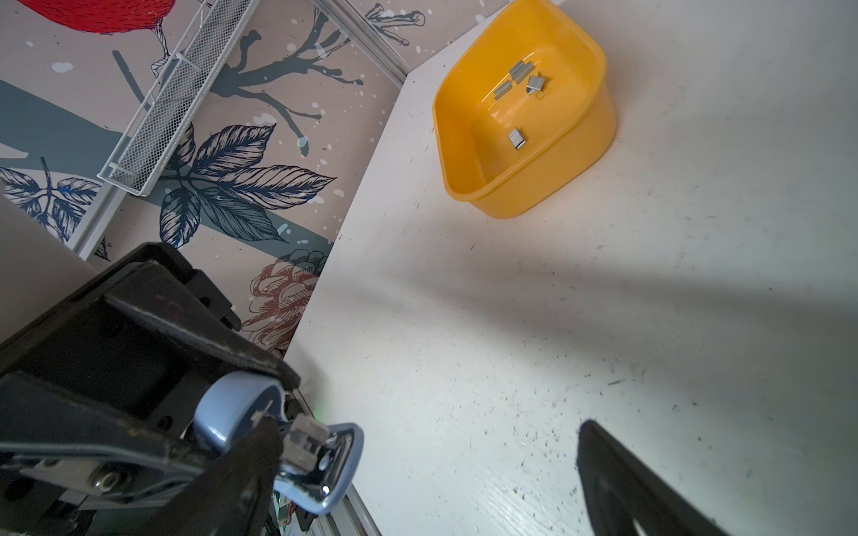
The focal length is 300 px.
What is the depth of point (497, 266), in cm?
30.8
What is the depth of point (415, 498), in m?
0.276
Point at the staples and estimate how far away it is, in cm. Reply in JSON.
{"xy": [517, 139], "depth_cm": 34.8}
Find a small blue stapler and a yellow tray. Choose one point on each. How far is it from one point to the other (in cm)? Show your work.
Small blue stapler: at (232, 408), depth ≈ 9.5 cm
Yellow tray: at (585, 139), depth ≈ 24.4 cm
Offset across the image ≈ 23.4 cm
Depth offset = 24.4 - 9.5 = 14.9 cm
Straight-line distance = √(offset across the image² + depth offset²) = √(23.4² + 14.9²) = 27.7 cm
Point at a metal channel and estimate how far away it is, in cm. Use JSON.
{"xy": [308, 435], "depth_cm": 10.3}
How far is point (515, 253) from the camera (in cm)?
29.8
